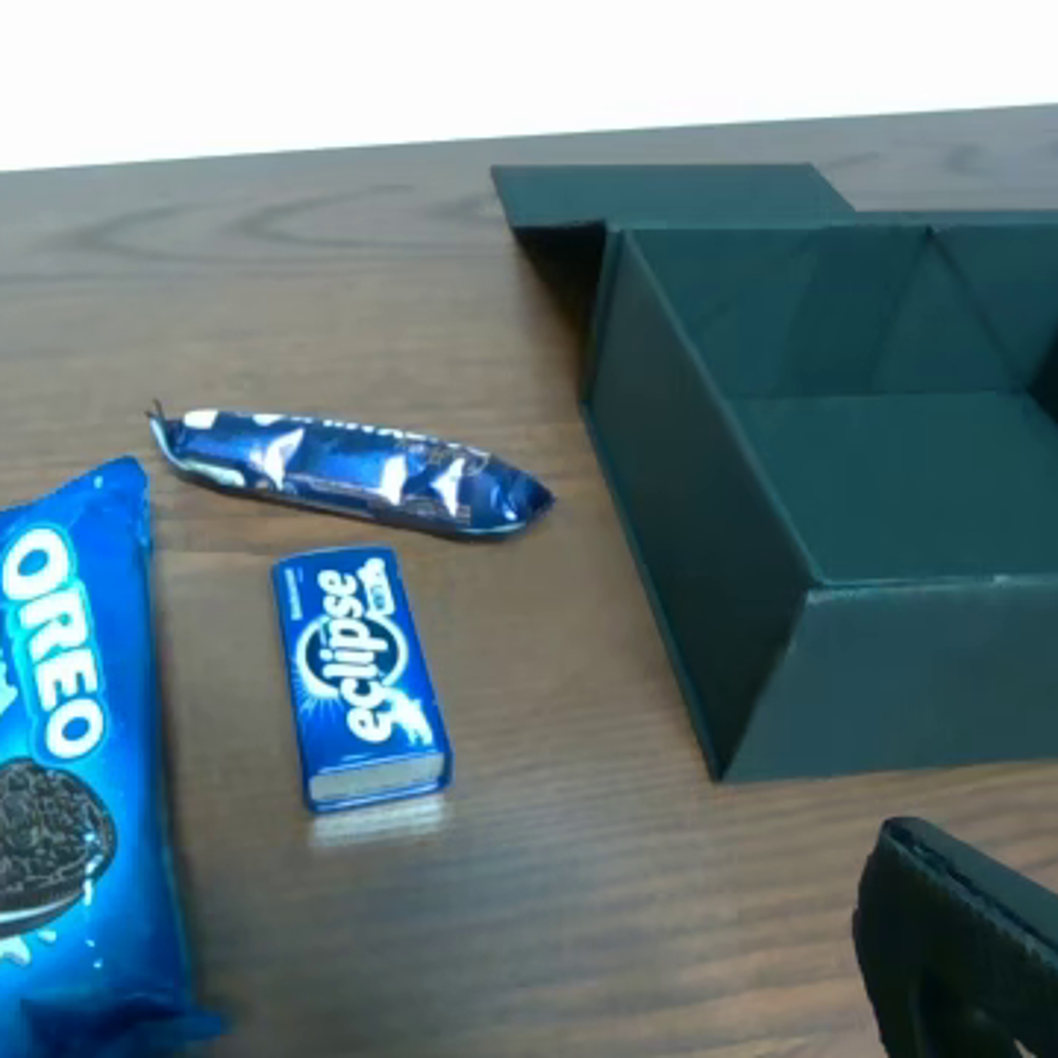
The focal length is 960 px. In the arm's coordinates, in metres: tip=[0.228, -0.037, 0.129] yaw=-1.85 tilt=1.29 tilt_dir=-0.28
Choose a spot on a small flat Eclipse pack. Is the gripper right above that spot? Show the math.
Small flat Eclipse pack: at (360, 677)
Where the gripper would land: below the image
Error right in the image ≈ -0.011 m
Error up in the image ≈ 0.119 m
Image right, in the arm's axes = (cos(yaw), sin(yaw)) = (cos(-1.85), sin(-1.85)) = (-0.276, -0.961)
Image up, in the arm's axes = (-sin(yaw), cos(yaw)) = (0.961, -0.276)
Move = error right × image right + error up × image up = -0.011 × (-0.276, -0.961) + 0.119 × (0.961, -0.276) = (0.117, -0.022) m
Target = tip + move = (0.228, -0.037) + (0.117, -0.022) = (0.345, -0.059) m
Length of the move = √(0.117² + (-0.022)²) = 0.119 m
Lined up (within 0.02 m)? 0.119 ≥ 0.02, so no
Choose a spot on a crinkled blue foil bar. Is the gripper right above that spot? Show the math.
Crinkled blue foil bar: at (348, 468)
Where the gripper would land: below the image
Error right in the image ≈ -0.020 m
Error up in the image ≈ 0.208 m
Image right, in the arm's axes = (cos(yaw), sin(yaw)) = (cos(-1.85), sin(-1.85)) = (-0.276, -0.961)
Image up, in the arm's axes = (-sin(yaw), cos(yaw)) = (0.961, -0.276)
Move = error right × image right + error up × image up = -0.020 × (-0.276, -0.961) + 0.208 × (0.961, -0.276) = (0.205, -0.038) m
Target = tip + move = (0.228, -0.037) + (0.205, -0.038) = (0.433, -0.075) m
Length of the move = √(0.205² + (-0.038)²) = 0.208 m
Lined up (within 0.02 m)? 0.208 ≥ 0.02, so no
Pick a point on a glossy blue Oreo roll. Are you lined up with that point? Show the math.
Glossy blue Oreo roll: at (69, 771)
Where the gripper would land: below the image
Error right in the image ≈ -0.076 m
Error up in the image ≈ 0.075 m
Image right, in the arm's axes = (cos(yaw), sin(yaw)) = (cos(-1.85), sin(-1.85)) = (-0.276, -0.961)
Image up, in the arm's axes = (-sin(yaw), cos(yaw)) = (0.961, -0.276)
Move = error right × image right + error up × image up = -0.076 × (-0.276, -0.961) + 0.075 × (0.961, -0.276) = (0.093, 0.052) m
Target = tip + move = (0.228, -0.037) + (0.093, 0.052) = (0.321, 0.015) m
Length of the move = √(0.093² + 0.052²) = 0.107 m
Lined up (within 0.02 m)? 0.107 ≥ 0.02, so no
